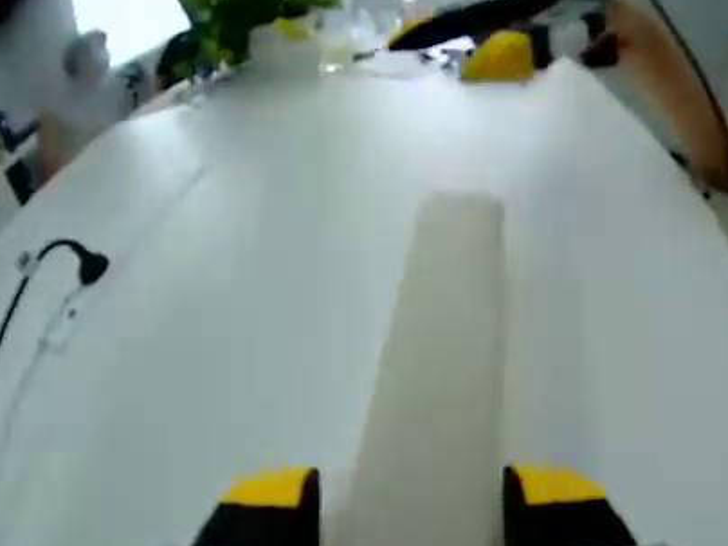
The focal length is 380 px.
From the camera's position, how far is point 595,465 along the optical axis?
0.447ft

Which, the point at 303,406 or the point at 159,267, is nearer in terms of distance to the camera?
the point at 303,406

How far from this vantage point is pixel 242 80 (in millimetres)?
829

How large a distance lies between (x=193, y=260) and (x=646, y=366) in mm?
337

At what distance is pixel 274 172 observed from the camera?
1.272 ft

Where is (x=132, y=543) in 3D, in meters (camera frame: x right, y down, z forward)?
(-0.132, 0.137, 0.134)

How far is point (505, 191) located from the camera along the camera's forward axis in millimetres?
306

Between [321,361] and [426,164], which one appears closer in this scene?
[321,361]

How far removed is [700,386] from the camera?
0.147 meters

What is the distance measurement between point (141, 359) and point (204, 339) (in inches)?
2.11

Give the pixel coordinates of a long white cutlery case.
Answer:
(429, 382)

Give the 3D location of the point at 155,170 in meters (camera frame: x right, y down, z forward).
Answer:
(-0.306, -0.152, 0.476)

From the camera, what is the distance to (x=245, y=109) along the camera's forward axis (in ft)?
1.985

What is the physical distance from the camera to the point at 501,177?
324mm

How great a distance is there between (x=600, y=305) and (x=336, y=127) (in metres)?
0.379

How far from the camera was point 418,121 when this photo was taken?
0.443 metres

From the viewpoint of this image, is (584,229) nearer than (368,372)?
No

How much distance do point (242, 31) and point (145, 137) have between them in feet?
1.007

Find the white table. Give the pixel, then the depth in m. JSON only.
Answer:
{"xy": [188, 417], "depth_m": 0.190}
